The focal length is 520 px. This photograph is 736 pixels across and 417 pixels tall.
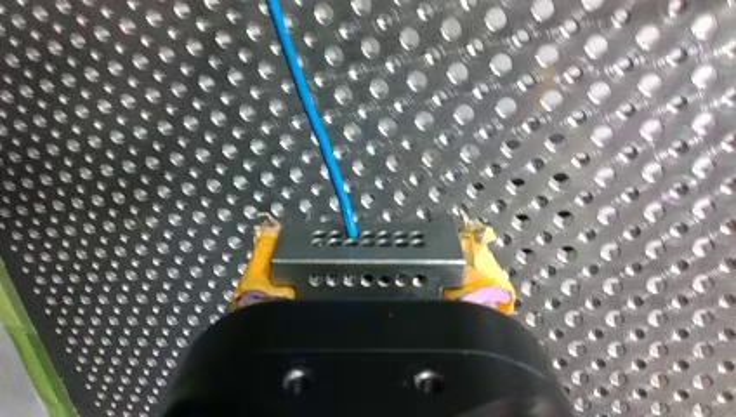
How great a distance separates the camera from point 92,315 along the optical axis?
1.387 feet

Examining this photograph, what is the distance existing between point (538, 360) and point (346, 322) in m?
0.031

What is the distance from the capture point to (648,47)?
0.716ft

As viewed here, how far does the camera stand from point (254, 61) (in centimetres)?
28.1

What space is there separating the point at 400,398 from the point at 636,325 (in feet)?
0.807

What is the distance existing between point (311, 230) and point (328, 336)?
0.168 ft

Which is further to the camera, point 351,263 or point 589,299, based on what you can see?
point 589,299

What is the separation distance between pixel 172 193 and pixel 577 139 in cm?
24.5

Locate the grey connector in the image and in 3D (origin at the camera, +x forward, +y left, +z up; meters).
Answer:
[363,252], at (0.119, 0.001, -0.009)

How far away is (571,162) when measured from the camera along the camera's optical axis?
248 mm

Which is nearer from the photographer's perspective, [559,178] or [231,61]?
[559,178]

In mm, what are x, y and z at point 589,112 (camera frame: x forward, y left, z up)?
(236, -101, 47)

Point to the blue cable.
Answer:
[313,122]

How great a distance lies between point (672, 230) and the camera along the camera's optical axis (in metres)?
0.247

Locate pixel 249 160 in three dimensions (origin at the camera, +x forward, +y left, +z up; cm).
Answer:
(31.0, 7.0, 3.2)

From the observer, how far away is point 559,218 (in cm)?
26.4

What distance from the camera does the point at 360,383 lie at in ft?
0.237

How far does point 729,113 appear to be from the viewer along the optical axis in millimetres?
218

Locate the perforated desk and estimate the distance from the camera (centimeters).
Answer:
(565, 131), 24.3 centimeters

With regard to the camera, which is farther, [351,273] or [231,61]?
[231,61]
